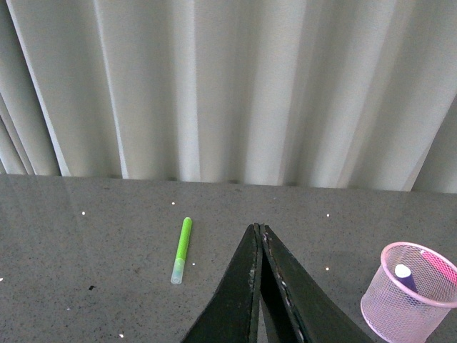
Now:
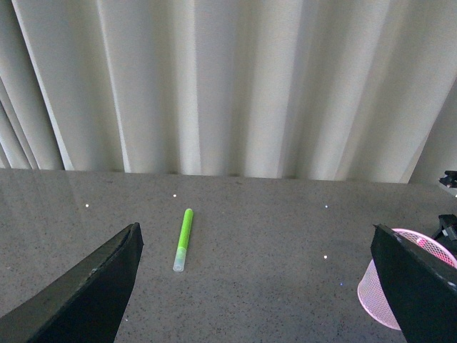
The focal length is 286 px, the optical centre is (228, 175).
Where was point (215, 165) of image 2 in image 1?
[214, 171]
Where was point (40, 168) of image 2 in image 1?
[36, 173]
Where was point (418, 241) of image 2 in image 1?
[421, 253]
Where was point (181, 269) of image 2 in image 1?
[179, 282]
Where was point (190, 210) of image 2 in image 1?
[189, 219]
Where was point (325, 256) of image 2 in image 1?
[327, 268]
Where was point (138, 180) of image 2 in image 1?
[136, 186]
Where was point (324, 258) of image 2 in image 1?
[326, 270]
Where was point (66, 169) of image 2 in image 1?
[63, 175]
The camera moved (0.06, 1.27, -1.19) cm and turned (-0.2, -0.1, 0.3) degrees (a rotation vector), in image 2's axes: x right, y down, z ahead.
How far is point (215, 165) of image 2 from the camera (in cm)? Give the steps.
Match in image 1: (214, 171)
Lens distortion: small
Corrected for the turn = (214, 171) rotated by (0.2, 0.1, -0.3) degrees = (214, 170)
Shift in y = 170 - 165 = 5 px, too small to triangulate
Depth by eye ≈ 65.3 cm
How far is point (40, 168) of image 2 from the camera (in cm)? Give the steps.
Match in image 1: (36, 173)
Lens distortion: small
Corrected for the turn = (36, 173) rotated by (0.2, 0.1, -0.3) degrees = (37, 173)
Shift in y = 173 - 168 = 5 px, too small to triangulate
Depth by eye ≈ 63.8 cm
